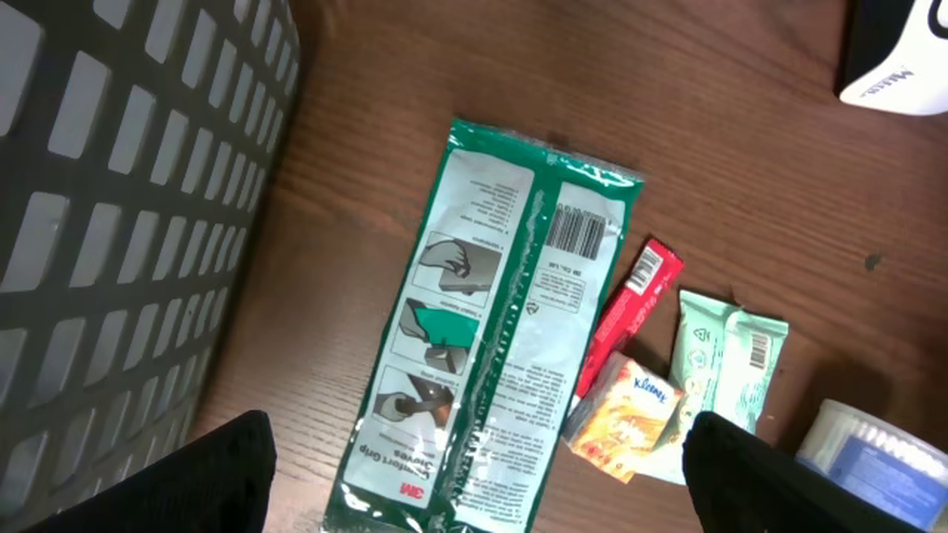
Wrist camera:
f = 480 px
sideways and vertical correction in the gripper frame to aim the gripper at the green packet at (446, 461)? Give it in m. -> Move 0.021 metres left and 0.184 metres down.
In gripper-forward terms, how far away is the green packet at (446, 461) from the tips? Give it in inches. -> Roughly 6.2 inches.
